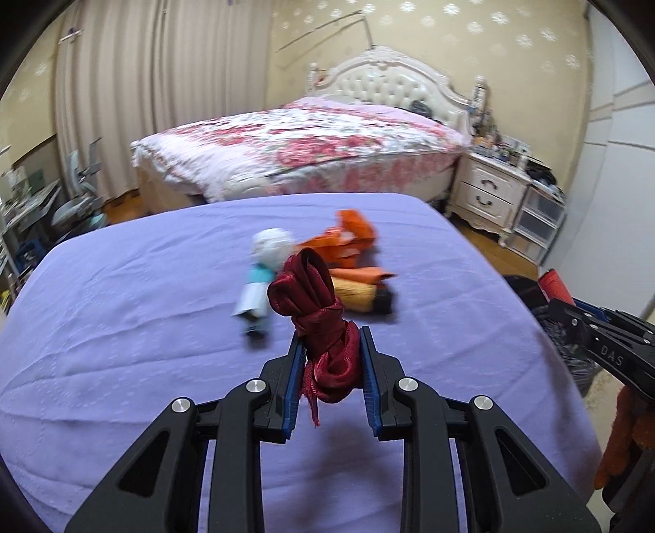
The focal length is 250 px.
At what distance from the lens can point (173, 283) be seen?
22.4cm

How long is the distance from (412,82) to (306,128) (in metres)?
1.50

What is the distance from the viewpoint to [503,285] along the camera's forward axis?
246mm

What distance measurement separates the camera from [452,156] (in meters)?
1.30

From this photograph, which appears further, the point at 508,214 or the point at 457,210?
the point at 457,210

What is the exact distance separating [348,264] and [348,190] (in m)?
0.55

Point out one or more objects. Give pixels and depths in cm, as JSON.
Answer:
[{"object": "purple-covered table", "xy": [122, 328], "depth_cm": 17.3}, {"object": "orange wrapper", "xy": [348, 242], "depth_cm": 23.7}, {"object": "teal-and-white tube", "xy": [254, 297], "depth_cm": 18.8}, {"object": "white crumpled ball", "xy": [270, 244], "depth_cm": 23.2}, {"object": "knotted dark red ribbon", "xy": [317, 311], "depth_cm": 10.5}]

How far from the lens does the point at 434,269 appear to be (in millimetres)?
262

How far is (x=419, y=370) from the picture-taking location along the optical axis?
6.73 inches

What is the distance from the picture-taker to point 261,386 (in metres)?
0.08

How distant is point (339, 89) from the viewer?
6.769ft

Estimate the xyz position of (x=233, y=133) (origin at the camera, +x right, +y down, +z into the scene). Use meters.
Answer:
(-0.407, -0.595, 0.870)

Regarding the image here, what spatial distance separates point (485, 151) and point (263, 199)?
177.9cm

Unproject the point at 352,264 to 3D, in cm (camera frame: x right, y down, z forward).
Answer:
(2.1, -1.1, 24.6)

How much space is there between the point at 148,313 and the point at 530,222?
1988 millimetres

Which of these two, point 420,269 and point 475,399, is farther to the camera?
point 420,269

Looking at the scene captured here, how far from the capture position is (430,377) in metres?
0.17

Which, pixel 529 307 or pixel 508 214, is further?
pixel 508 214
